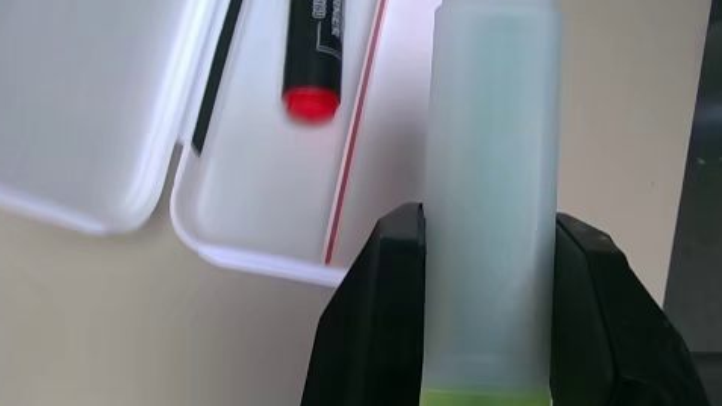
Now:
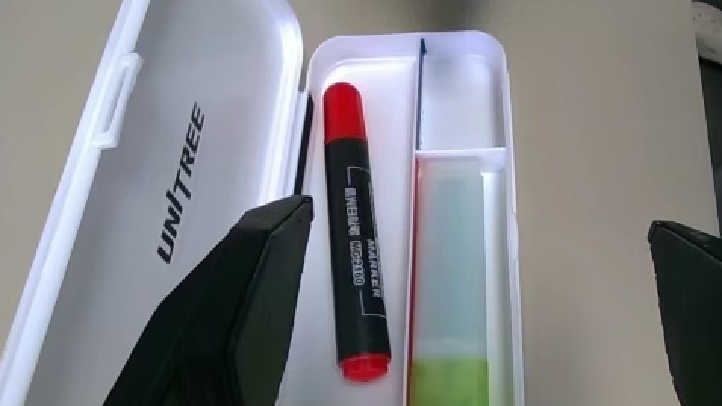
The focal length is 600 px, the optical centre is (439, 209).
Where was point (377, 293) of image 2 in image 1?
[336, 32]
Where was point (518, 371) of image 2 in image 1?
hidden
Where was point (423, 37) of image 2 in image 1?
out of view
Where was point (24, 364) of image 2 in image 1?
out of view
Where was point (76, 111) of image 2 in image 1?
out of view
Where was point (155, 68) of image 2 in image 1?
out of view
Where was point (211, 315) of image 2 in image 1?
on the gripper
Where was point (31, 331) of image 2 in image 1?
out of view
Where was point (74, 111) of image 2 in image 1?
out of view
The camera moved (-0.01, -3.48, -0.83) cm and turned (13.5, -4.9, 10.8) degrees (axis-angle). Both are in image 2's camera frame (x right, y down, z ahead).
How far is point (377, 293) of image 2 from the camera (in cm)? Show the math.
Match in image 1: (336, 32)
Lens distortion: small
With the camera's turn undone = (336, 32) rotated by (-13.5, 4.9, -10.8) degrees = (374, 195)
Parallax in y = 195 − 293 = -98 px
Pixels from centre = 195 − 209 = -14 px
Depth = (focal length × move down − pixels from centre × move ahead) / parallax = (600 × (-3.48) − (-14) × (-0.83)) / (-98) = (-2088 − 11.62) / (-98) = -2099.62 / (-98) = 21.4 cm
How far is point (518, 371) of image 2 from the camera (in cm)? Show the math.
Match in image 1: hidden, so can't triangulate
Depth ≈ 20.2 cm
